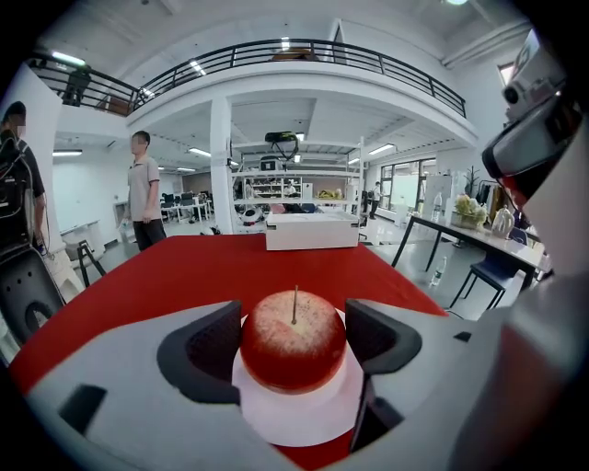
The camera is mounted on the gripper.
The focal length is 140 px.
point (393, 211) vs point (256, 123) nearer: Point (256, 123)
depth reading for point (374, 259): 1.0 ft
point (319, 126) camera distance: 9.9 ft
point (275, 247) depth value: 1.1 ft
point (203, 170) ↔ point (319, 126) distance: 16.0 ft
point (203, 170) depth: 16.3 ft
camera range to point (390, 228): 13.5 ft
